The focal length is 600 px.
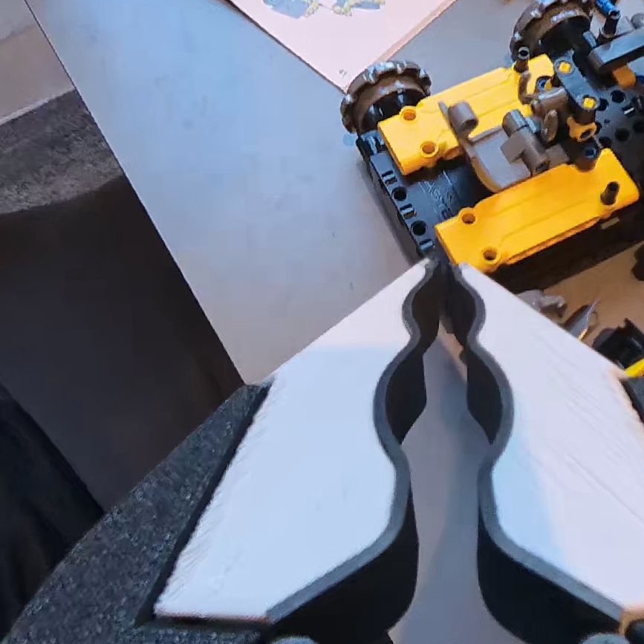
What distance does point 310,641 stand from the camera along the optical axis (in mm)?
61

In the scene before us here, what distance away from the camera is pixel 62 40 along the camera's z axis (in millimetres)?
321

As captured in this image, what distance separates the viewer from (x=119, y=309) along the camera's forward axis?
38.5cm

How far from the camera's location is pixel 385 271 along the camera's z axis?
25.0 cm

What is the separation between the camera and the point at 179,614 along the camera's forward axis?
68 millimetres

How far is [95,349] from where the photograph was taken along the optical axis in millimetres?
374

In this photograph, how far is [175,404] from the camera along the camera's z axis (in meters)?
0.358
